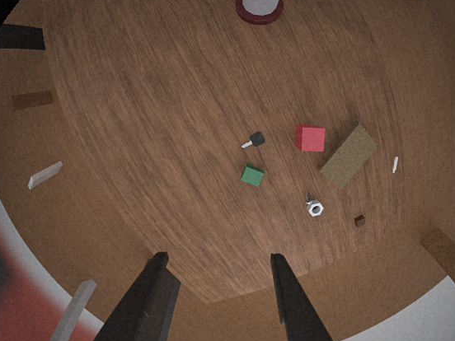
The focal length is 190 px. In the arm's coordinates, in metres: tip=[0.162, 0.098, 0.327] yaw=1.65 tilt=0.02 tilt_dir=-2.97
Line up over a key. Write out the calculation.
Key: at (255, 140)
Where the gripper would land: (236, 143)
Offset right in the image ≈ 0.036 m
Offset up in the image ≈ 0.006 m
Image right, in the arm's axes = (cos(yaw), sin(yaw)) = (cos(1.65), sin(1.65)) = (-0.079, 0.997)
Image up, in the arm's axes = (-sin(yaw), cos(yaw)) = (-0.997, -0.079)
Move = offset right * image right + offset up * image up = 0.036 * (-0.079, 0.997) + 0.006 * (-0.997, -0.079) = (-0.009, 0.035) m
New position = tip + move = (0.162, 0.098) + (-0.009, 0.035) = (0.153, 0.133) m
Distance to move = sqrt((-0.009)^2 + 0.035^2) = 0.036 m
Lined up to begin with (within 0.02 m)? 0.036 >= 0.02, so no
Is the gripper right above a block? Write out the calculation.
Block: at (252, 175)
Where the gripper would land: (236, 143)
Offset right in the image ≈ 0.032 m
Offset up in the image ≈ -0.058 m
Image right, in the arm's axes = (cos(yaw), sin(yaw)) = (cos(1.65), sin(1.65)) = (-0.079, 0.997)
Image up, in the arm's axes = (-sin(yaw), cos(yaw)) = (-0.997, -0.079)
Move = offset right * image right + offset up * image up = 0.032 * (-0.079, 0.997) + (-0.058) * (-0.997, -0.079) = (0.055, 0.036) m
New position = tip + move = (0.162, 0.098) + (0.055, 0.036) = (0.217, 0.134) m
Distance to move = sqrt(0.055^2 + 0.036^2) = 0.066 m
Lined up (within 0.02 m)? 0.066 >= 0.02, so no
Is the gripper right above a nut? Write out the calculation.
Nut: at (316, 209)
Where the gripper would land: (236, 143)
Offset right in the image ≈ 0.186 m
Offset up in the image ≈ -0.149 m
Image right, in the arm's axes = (cos(yaw), sin(yaw)) = (cos(1.65), sin(1.65)) = (-0.079, 0.997)
Image up, in the arm's axes = (-sin(yaw), cos(yaw)) = (-0.997, -0.079)
Move = offset right * image right + offset up * image up = 0.186 * (-0.079, 0.997) + (-0.149) * (-0.997, -0.079) = (0.134, 0.197) m
New position = tip + move = (0.162, 0.098) + (0.134, 0.197) = (0.296, 0.295) m
Distance to move = sqrt(0.134^2 + 0.197^2) = 0.238 m
Lined up (within 0.02 m)? 0.238 >= 0.02, so no
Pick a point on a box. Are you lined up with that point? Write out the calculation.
Box: at (347, 155)
Where the gripper would land: (236, 143)
Offset right in the image ≈ 0.227 m
Offset up in the image ≈ -0.010 m
Image right, in the arm's axes = (cos(yaw), sin(yaw)) = (cos(1.65), sin(1.65)) = (-0.079, 0.997)
Image up, in the arm's axes = (-sin(yaw), cos(yaw)) = (-0.997, -0.079)
Move = offset right * image right + offset up * image up = 0.227 * (-0.079, 0.997) + (-0.010) * (-0.997, -0.079) = (-0.008, 0.227) m
New position = tip + move = (0.162, 0.098) + (-0.008, 0.227) = (0.154, 0.325) m
Distance to move = sqrt((-0.008)^2 + 0.227^2) = 0.227 m
Lined up (within 0.02 m)? 0.227 >= 0.02, so no
